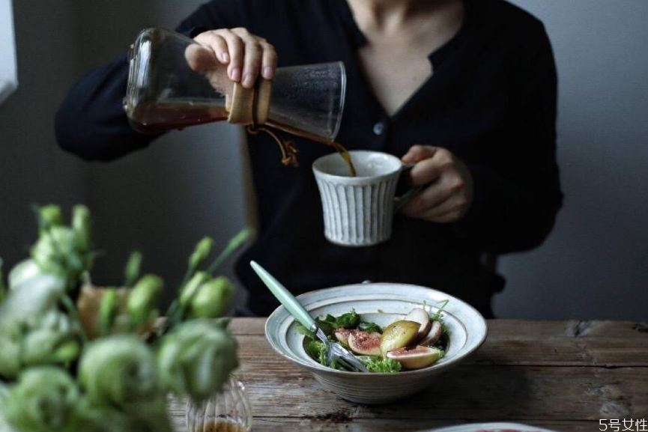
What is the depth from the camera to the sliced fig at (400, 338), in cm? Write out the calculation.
Edges: (380, 343), (420, 326)
Physical size across the view ≈ 4.2 cm
Apparent size = √((420 - 380)² + (343 - 326)²) = 43 px
Focal length ≈ 780 px
Depth = focal length · physical size / apparent size = 780 · 4.2 / 43 = 76.2 cm
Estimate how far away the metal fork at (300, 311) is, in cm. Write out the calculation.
Edges: (250, 261), (364, 371)
Physical size across the view ≈ 15.9 cm
Apparent size = √((364 - 250)² + (371 - 261)²) = 158 px
Depth = focal length · physical size / apparent size = 780 · 15.9 / 158 = 78.5 cm
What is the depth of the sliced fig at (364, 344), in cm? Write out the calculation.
Edges: (347, 342), (380, 342)
Physical size across the view ≈ 3.3 cm
Apparent size = 380 - 347 = 33 px
Depth = focal length · physical size / apparent size = 780 · 3.3 / 33 = 78.0 cm
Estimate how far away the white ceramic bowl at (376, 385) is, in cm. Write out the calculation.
Edges: (274, 350), (485, 319)
Physical size across the view ≈ 21.7 cm
Apparent size = √((485 - 274)² + (350 - 319)²) = 213 px
Depth = focal length · physical size / apparent size = 780 · 21.7 / 213 = 79.5 cm
